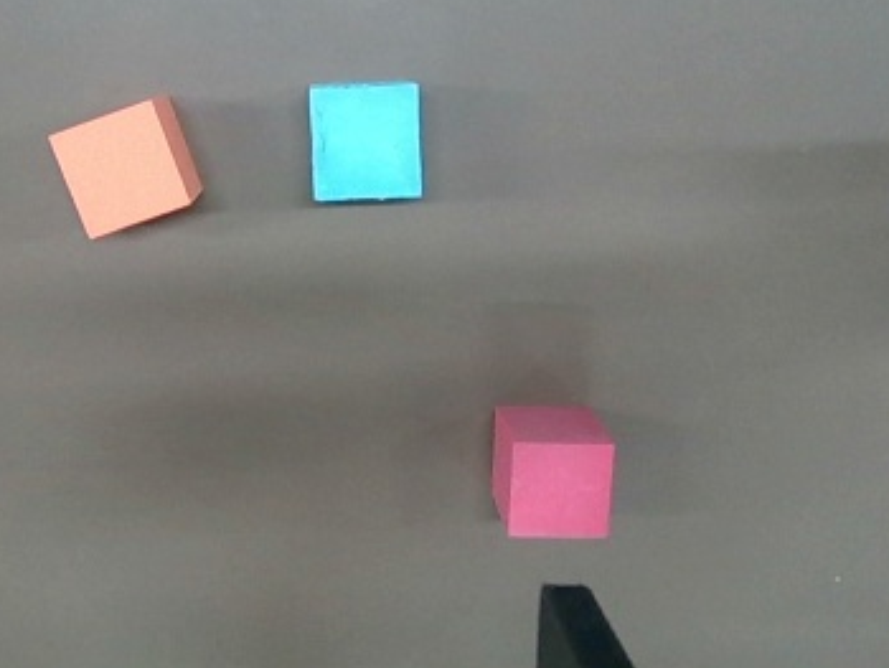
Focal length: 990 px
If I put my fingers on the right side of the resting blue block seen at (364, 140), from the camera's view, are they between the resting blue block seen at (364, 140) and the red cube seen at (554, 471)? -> Yes
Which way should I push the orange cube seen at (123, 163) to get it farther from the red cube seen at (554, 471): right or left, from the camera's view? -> Left
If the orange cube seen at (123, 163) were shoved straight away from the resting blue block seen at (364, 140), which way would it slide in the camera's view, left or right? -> Left
